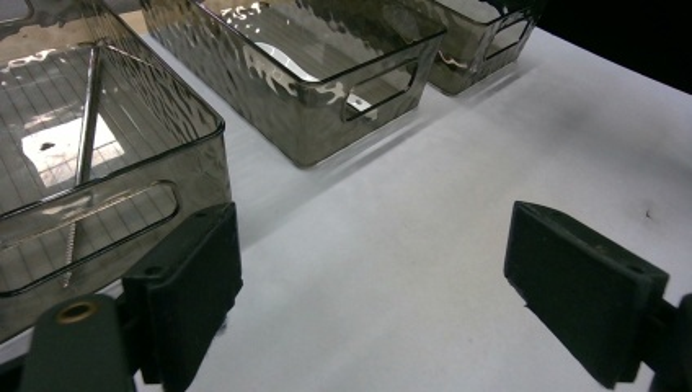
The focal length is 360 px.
range to pixel (508,116): 35.5 cm
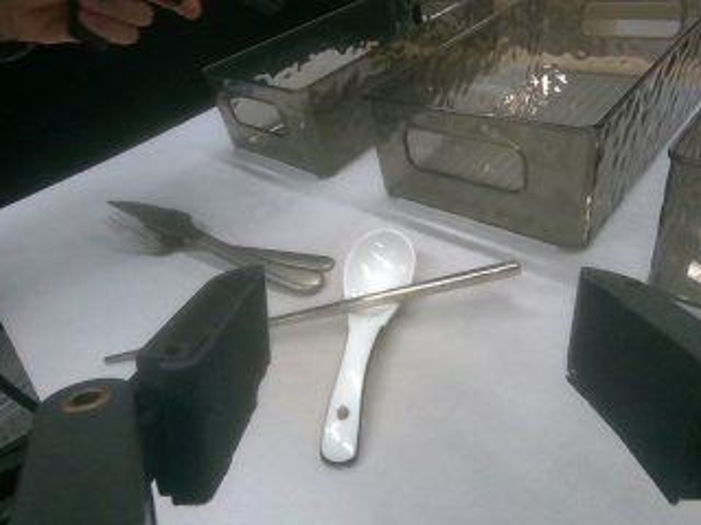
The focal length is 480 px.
range to pixel (93,108): 104.9 cm
